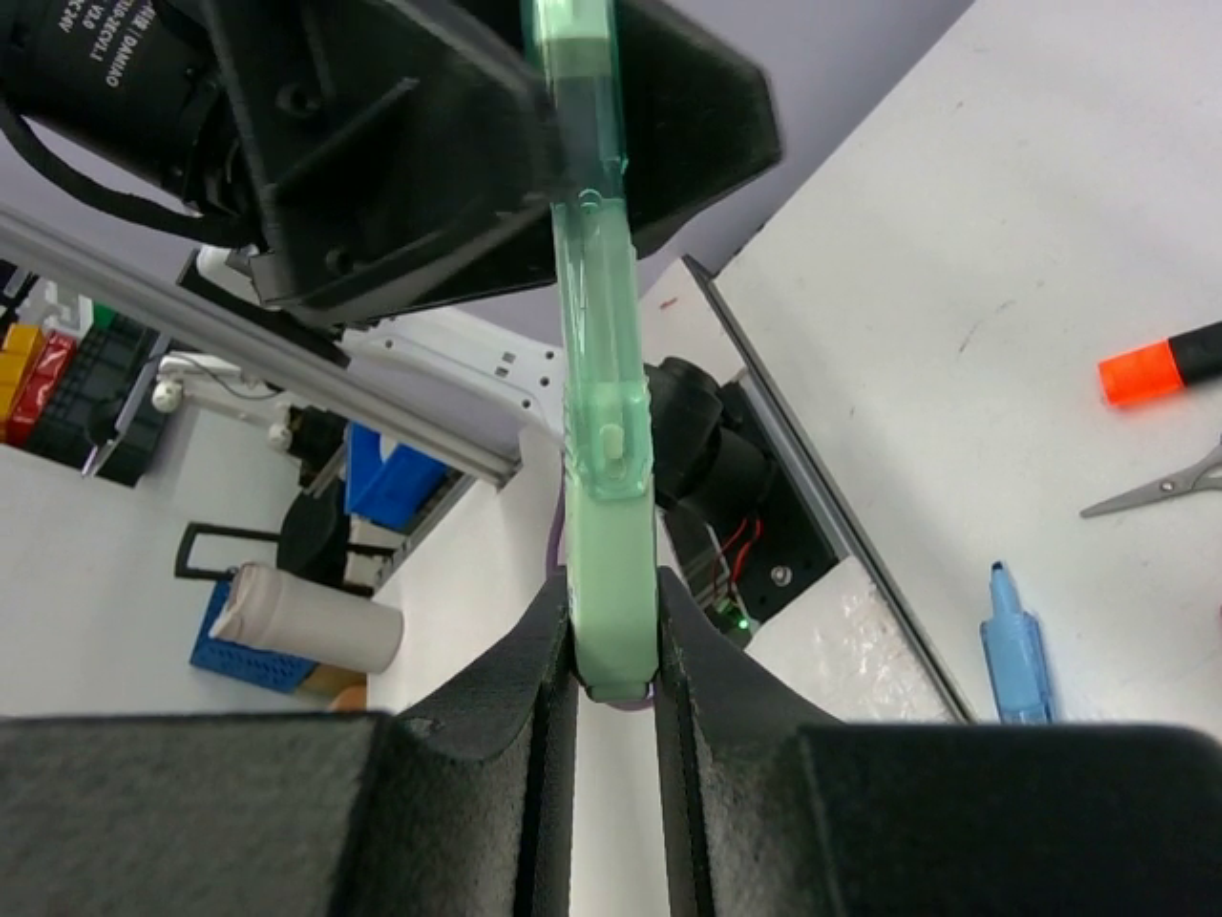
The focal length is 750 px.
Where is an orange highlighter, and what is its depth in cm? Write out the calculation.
Location: (1180, 362)
Edges: (1157, 342), (1174, 391)
Span in the image = √((1174 - 1157)² + (391 - 342)²) = 52 px
Actual span ≈ 2.5 cm
Depth = focal length × actual span / span in the image = 750 × 2.5 / 52 = 36.1 cm
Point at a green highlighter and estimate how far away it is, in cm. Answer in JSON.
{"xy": [569, 33], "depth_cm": 10.2}
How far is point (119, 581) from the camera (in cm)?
239.4
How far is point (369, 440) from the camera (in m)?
1.174
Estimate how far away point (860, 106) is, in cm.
67.2
